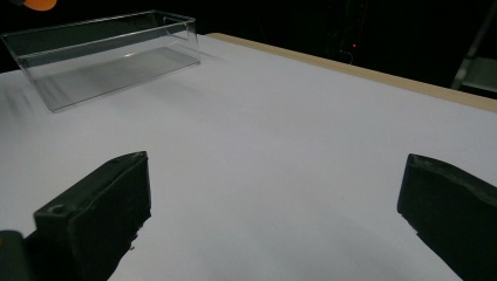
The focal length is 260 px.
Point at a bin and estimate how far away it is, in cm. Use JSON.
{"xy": [106, 55], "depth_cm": 35.7}
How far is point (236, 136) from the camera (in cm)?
28.8
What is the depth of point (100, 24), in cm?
44.6
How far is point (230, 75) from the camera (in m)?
0.43
